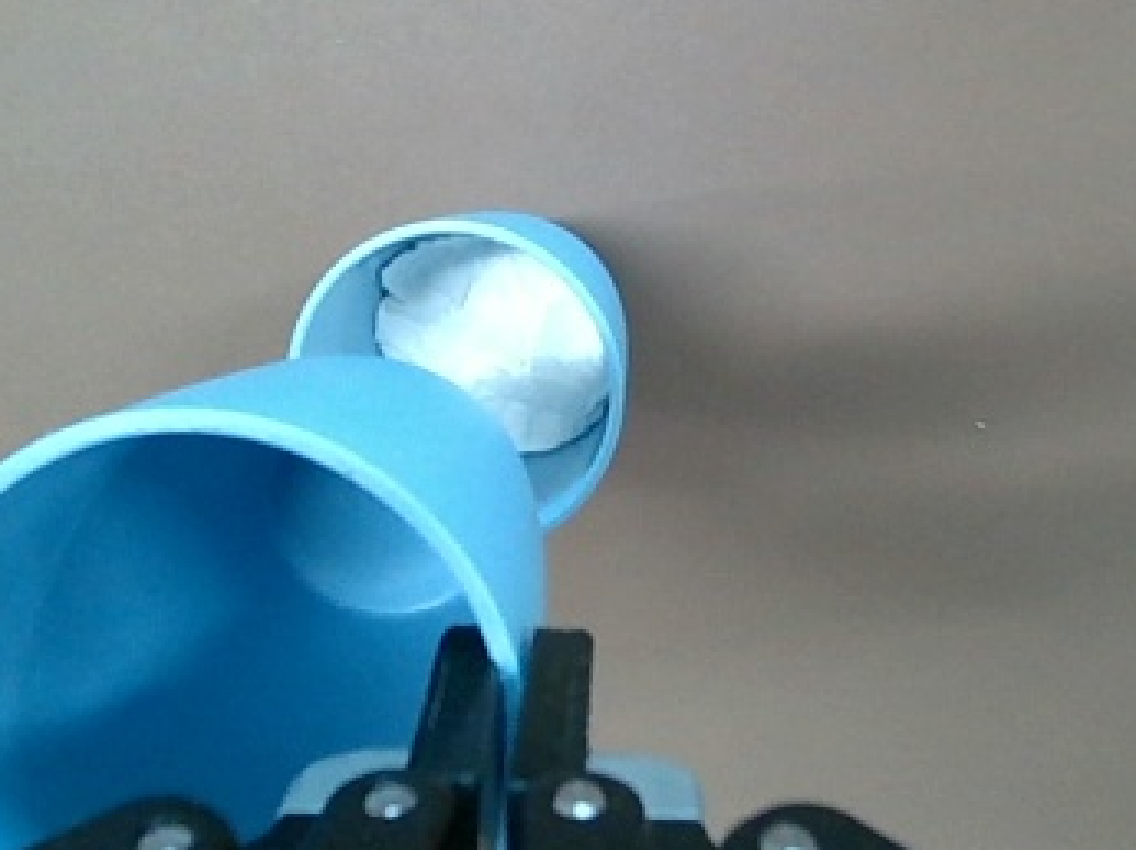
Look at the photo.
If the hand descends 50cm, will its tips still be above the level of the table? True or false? false
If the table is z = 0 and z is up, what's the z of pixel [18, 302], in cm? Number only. 0.0
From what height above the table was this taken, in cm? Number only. 38.9
